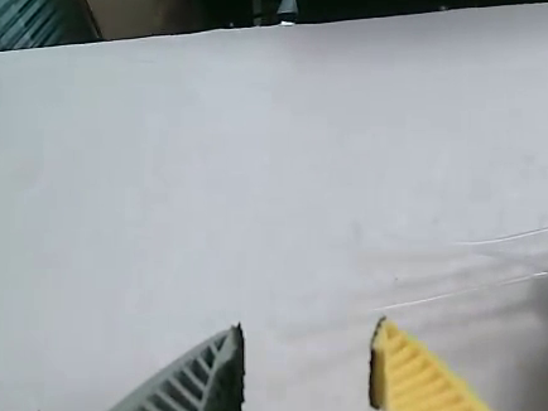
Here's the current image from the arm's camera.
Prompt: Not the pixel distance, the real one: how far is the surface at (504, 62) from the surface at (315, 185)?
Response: around 15.3 cm

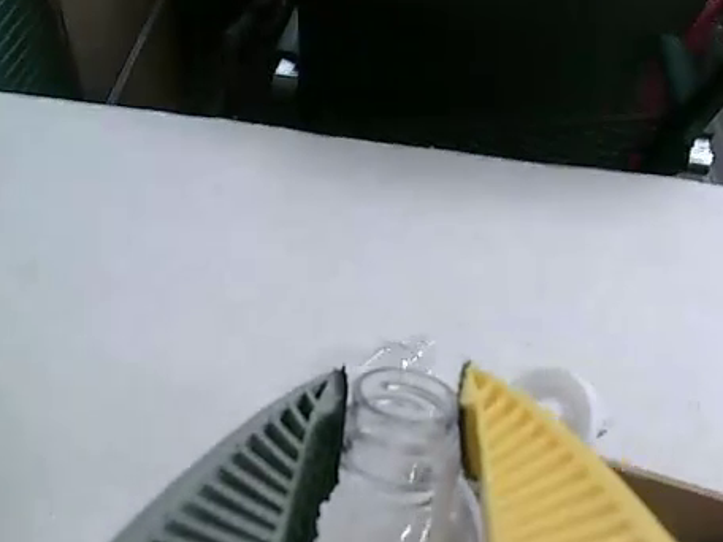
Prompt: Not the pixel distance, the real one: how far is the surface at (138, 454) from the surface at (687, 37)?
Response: around 53.7 cm

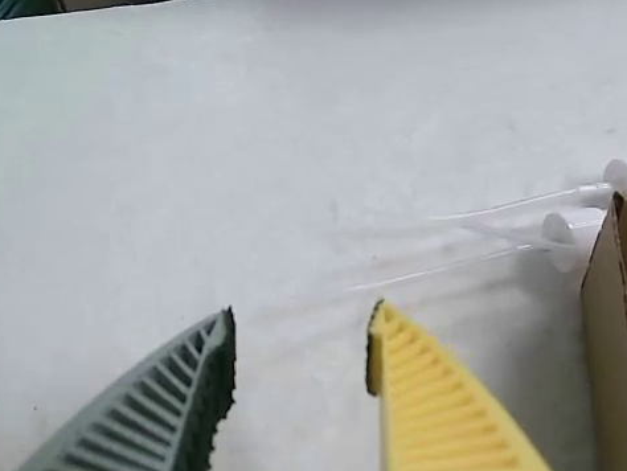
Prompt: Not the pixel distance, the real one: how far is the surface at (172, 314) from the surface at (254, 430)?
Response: around 6.2 cm

